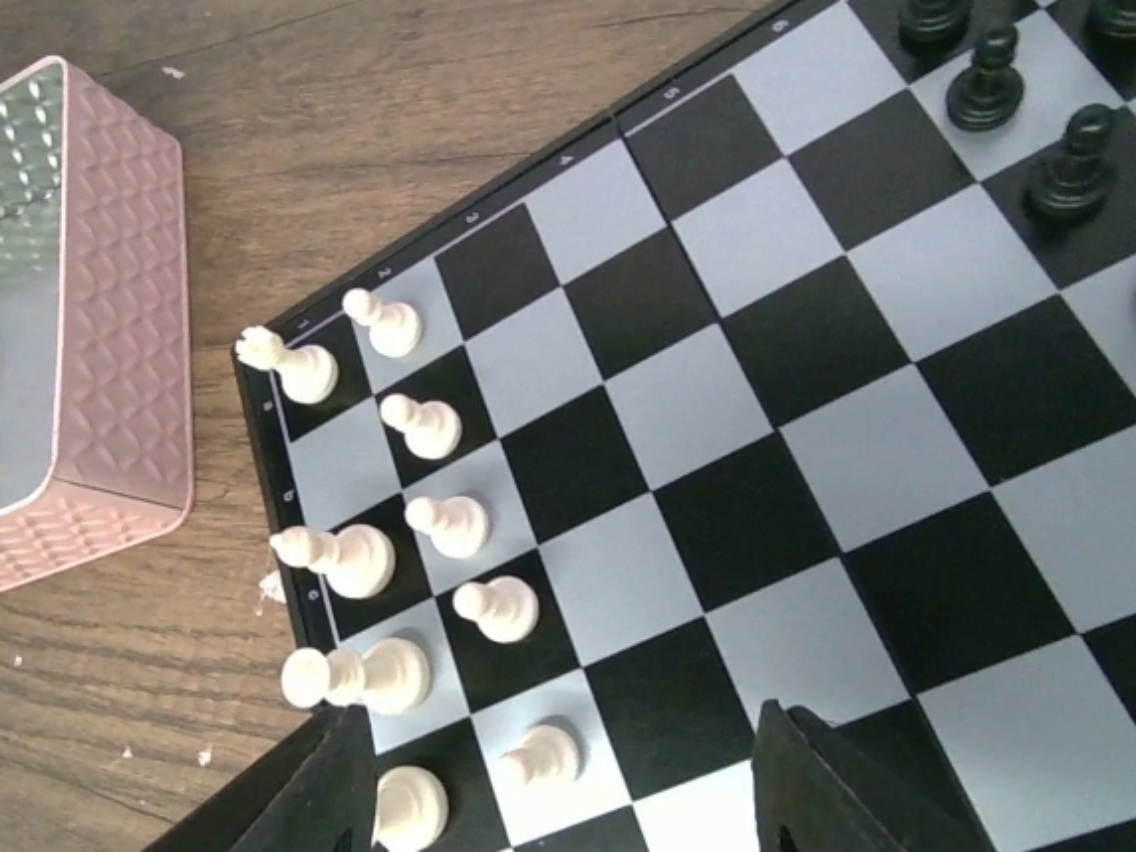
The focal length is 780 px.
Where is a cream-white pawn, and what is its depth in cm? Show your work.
Pixel: (392, 324)
Endpoints: (354, 290), (412, 347)
Size in the image = sqrt((412 - 354)**2 + (347 - 290)**2) = 81 px
Physical size ~ 2.3 cm
Depth = focal length * physical size / size in the image = 780 * 2.3 / 81 = 22.1 cm
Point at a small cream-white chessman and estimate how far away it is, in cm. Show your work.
Pixel: (308, 366)
Endpoints: (234, 349), (334, 383)
Size in the image = sqrt((334 - 234)**2 + (383 - 349)**2) = 106 px
Physical size ~ 2.9 cm
Depth = focal length * physical size / size in the image = 780 * 2.9 / 106 = 21.3 cm
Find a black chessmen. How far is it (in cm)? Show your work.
Pixel: (984, 96)
Endpoints: (964, 128), (1018, 38)
Size in the image = sqrt((1018 - 964)**2 + (128 - 38)**2) = 105 px
Physical size ~ 2.1 cm
Depth = focal length * physical size / size in the image = 780 * 2.1 / 105 = 15.6 cm
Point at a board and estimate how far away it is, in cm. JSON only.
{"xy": [825, 439], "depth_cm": 17.3}
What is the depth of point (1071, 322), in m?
0.159
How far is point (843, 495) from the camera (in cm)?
16.9
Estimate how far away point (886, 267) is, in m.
0.176
